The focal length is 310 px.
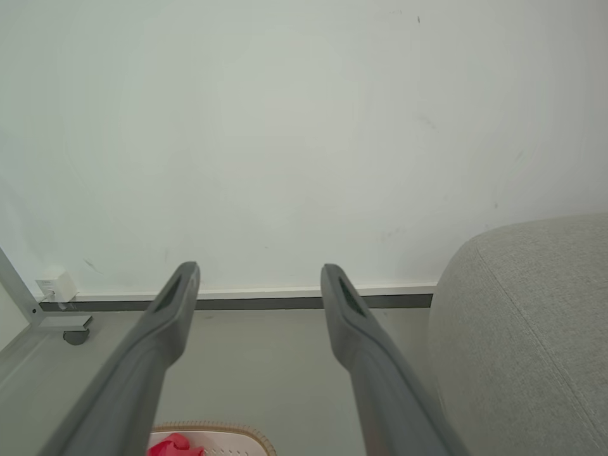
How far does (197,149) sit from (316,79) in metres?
0.27

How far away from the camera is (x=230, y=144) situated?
637mm

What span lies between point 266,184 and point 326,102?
0.648ft

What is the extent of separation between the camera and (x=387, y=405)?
0.06 meters

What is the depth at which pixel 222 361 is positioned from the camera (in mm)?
688

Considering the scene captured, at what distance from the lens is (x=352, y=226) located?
70.0 cm

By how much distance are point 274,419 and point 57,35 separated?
0.86 m

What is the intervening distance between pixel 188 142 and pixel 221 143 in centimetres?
7.3

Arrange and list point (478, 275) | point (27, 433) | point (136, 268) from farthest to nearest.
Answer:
1. point (136, 268)
2. point (27, 433)
3. point (478, 275)

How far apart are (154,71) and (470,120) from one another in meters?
0.59

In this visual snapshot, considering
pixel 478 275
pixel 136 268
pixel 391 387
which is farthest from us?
pixel 136 268

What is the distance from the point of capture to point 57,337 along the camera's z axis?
2.666 ft

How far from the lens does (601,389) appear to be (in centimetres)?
22.5

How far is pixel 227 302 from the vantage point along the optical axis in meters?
0.83

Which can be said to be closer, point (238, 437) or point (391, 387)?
point (391, 387)

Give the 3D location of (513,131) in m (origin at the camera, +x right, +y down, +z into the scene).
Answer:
(0.361, -0.167, 0.588)

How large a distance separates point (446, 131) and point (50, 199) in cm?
92.9

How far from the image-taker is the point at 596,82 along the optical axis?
54.1 centimetres

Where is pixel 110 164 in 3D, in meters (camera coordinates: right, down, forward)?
(-0.448, -0.150, 0.677)

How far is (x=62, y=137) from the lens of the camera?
2.155 feet

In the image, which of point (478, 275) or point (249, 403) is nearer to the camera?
point (478, 275)

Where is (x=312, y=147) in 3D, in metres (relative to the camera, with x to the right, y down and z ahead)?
(0.015, -0.157, 0.629)

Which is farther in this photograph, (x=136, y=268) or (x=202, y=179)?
(x=136, y=268)
